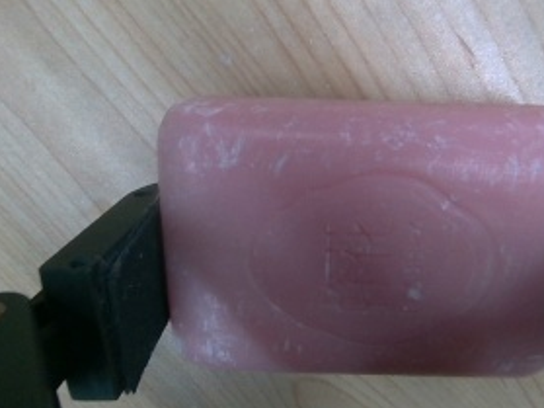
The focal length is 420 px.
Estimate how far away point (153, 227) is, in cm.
7.2
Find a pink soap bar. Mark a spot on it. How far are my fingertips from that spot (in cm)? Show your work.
Where the fingertips would meet: at (371, 219), depth ~ 11.2 cm
Pink soap bar: at (375, 221), depth ~ 6.8 cm
Ahead = object depth - fingertip depth = 6.8 - 11.2 = -4.4 cm
Right of the fingertips ~ -0.3 cm
Down from the fingertips ~ -0.3 cm
Total distance = sqrt(ahead**2 + right**2 + down**2) = sqrt((-4.4)**2 + (-0.3)**2 + (-0.3)**2) = 4.4 cm
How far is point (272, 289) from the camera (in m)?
0.071
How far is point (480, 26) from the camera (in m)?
0.090
